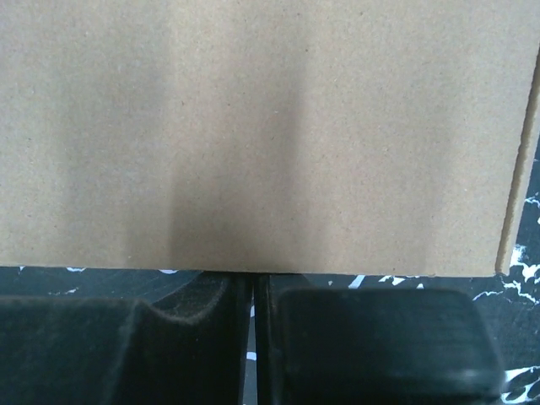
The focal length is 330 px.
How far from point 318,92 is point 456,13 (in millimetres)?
51

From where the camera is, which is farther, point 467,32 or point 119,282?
point 119,282

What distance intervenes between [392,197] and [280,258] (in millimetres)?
47

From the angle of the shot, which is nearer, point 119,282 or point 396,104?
point 396,104

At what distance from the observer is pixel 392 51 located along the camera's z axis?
0.11 meters

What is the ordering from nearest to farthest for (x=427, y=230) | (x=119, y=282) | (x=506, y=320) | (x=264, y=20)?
(x=264, y=20)
(x=427, y=230)
(x=119, y=282)
(x=506, y=320)

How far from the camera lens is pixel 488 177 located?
0.402ft

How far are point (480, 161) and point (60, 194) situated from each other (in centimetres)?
15.4

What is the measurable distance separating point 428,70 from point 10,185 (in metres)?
0.15

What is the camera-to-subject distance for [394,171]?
0.387 feet

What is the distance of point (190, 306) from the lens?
7.8 centimetres

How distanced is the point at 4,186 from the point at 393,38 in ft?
0.47

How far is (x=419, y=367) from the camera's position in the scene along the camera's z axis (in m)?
0.03

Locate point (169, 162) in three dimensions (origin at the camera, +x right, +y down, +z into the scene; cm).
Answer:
(-3.5, -1.5, 11.6)

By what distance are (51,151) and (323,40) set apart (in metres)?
0.10

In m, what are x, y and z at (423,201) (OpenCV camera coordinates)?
(0.057, -0.002, 0.122)

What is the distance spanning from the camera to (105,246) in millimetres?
123

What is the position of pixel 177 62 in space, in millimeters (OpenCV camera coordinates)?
(-31, -47, 108)

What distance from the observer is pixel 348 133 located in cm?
11.4

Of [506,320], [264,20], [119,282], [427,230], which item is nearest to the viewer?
[264,20]

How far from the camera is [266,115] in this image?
0.11 m

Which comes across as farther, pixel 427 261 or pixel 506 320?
pixel 506 320

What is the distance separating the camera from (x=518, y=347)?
196 mm
